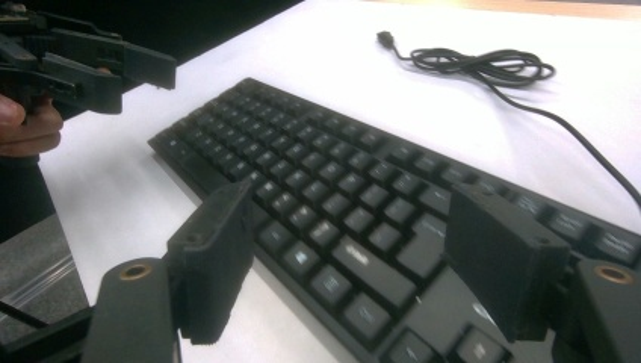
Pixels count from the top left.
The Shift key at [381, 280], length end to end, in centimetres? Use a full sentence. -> A ruler laid along the Shift key at [381, 280] would read about 4.4 centimetres.
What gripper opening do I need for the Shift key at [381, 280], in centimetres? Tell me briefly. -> The Shift key at [381, 280] is roughly 1.6 centimetres across.
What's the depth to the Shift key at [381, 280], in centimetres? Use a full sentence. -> In camera coordinates, the Shift key at [381, 280] has a depth of 16.0 centimetres.
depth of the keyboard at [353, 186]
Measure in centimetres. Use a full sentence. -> From the viewpoint of this photo, the keyboard at [353, 186] is 20.7 centimetres away.
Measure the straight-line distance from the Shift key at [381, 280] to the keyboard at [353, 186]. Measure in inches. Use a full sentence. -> Taking depth into account, the Shift key at [381, 280] and the keyboard at [353, 186] are 2.6 inches apart.
